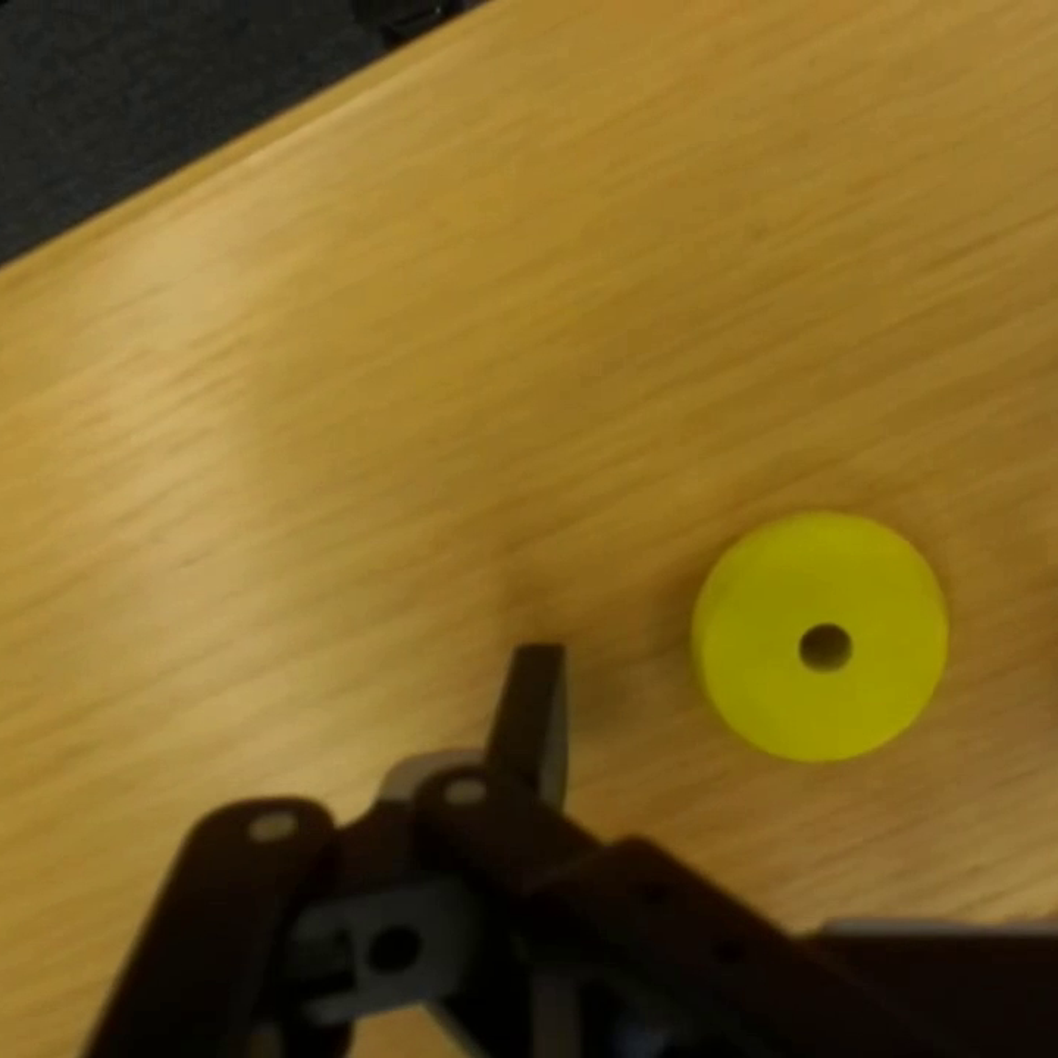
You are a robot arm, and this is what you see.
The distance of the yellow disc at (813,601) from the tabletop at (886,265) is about 5 cm.
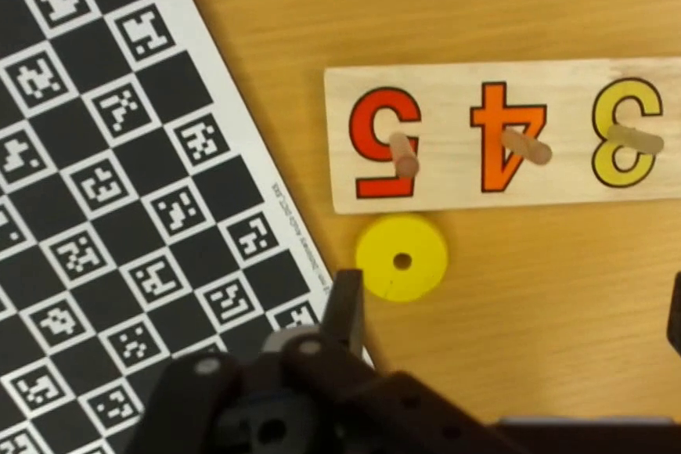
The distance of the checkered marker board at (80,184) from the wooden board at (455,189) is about 14 cm.
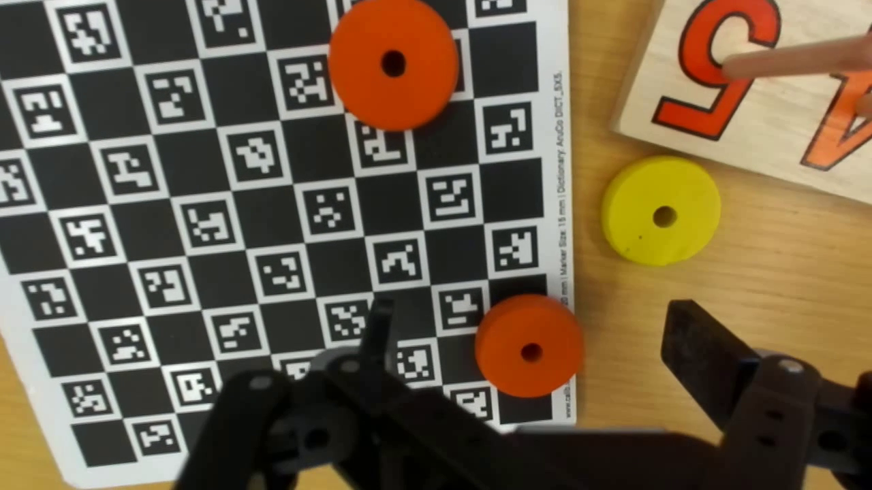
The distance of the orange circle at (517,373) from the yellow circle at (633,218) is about 6 cm.
